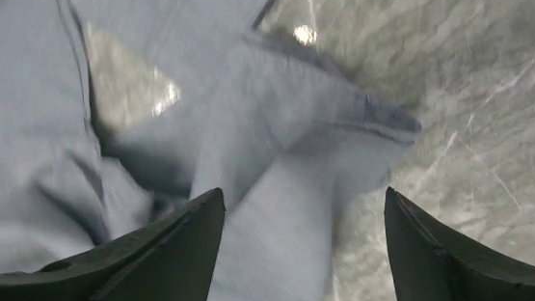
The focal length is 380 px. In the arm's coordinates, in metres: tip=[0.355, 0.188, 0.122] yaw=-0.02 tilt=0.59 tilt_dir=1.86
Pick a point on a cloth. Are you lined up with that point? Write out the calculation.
Cloth: pixel (271, 127)
Spot straight below the gripper: (343, 132)
Gap right in the picture ≈ -0.045 m
Gap up in the picture ≈ 0.004 m
Picture right, in the arm's axes = (cos(yaw), sin(yaw)) = (cos(-0.02), sin(-0.02)) = (1.000, -0.020)
Picture up, in the arm's axes = (-sin(yaw), cos(yaw)) = (0.020, 1.000)
Move = gap right × picture right + gap up × picture up = -0.045 × (1.000, -0.020) + 0.004 × (0.020, 1.000) = (-0.045, 0.005) m
Target = tip + move = (0.355, 0.188) + (-0.045, 0.005) = (0.310, 0.193) m
Length of the move = √((-0.045)² + 0.005²) = 0.045 m
Lined up (within 0.02 m)? 0.045 ≥ 0.02, so no
